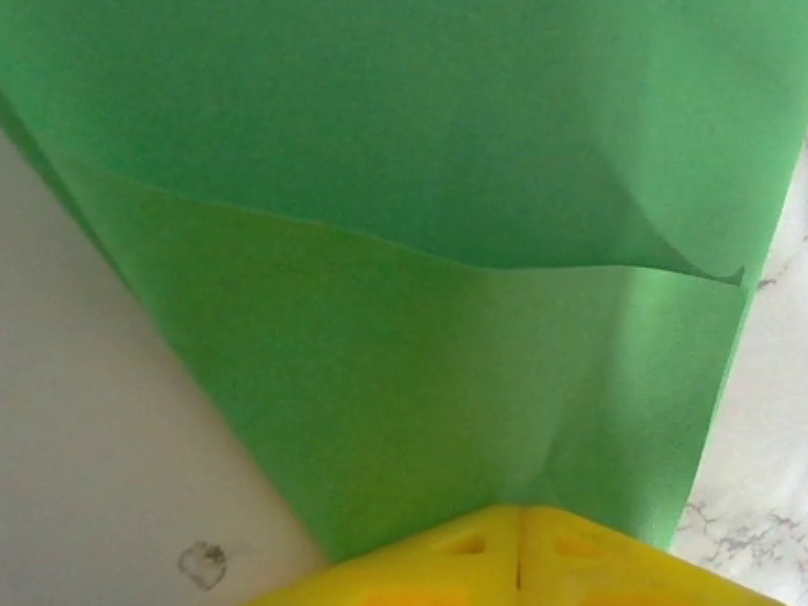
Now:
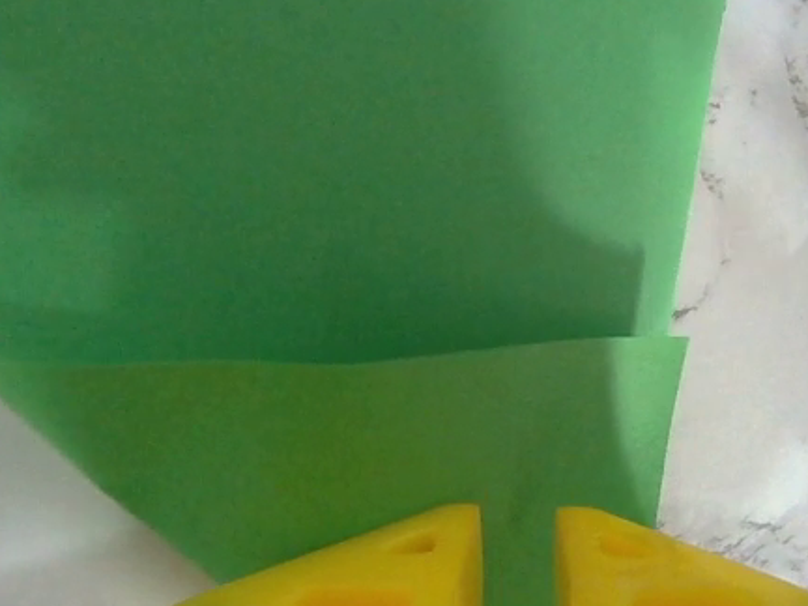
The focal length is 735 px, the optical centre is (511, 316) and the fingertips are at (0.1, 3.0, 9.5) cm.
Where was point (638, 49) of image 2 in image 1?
out of view
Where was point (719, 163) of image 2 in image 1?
out of view
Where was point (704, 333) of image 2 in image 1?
[776, 309]
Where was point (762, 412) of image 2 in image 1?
[806, 402]
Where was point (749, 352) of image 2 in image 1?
out of view
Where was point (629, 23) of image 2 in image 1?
out of view
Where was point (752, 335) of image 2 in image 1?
out of view
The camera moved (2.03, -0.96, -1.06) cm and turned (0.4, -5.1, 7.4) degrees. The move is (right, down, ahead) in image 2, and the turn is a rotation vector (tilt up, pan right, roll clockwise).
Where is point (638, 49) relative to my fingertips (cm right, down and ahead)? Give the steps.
In image 1: out of view, so can't triangulate
Estimated depth: about 10.5 cm
Right of the camera = (x - centre x) * depth / focal length = (638 - 511) * 10.5 / 735 = 1.8 cm
Down from the camera = (y - centre y) * depth / focal length = (49 - 316) * 10.5 / 735 = -3.8 cm
From the fingertips = (right, down, depth) - fingertips = (1.8, -3.8, 10.5) - (0.1, 3.0, 9.5) = (1.7, -6.8, 1.0) cm
Would the fingertips close on that exact spot? no
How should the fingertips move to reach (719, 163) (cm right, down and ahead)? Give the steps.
In image 1: out of view, so can't triangulate
Estimated depth: about 12.0 cm
Right of the camera = (x - centre x) * depth / focal length = (719 - 511) * 12.0 / 735 = 3.4 cm
Down from the camera = (y - centre y) * depth / focal length = (163 - 316) * 12.0 / 735 = -2.5 cm
From the fingertips = (right, down, depth) - fingertips = (3.4, -2.5, 12.0) - (0.1, 3.0, 9.5) = (3.3, -5.5, 2.5) cm
Would the fingertips close on that exact spot? no
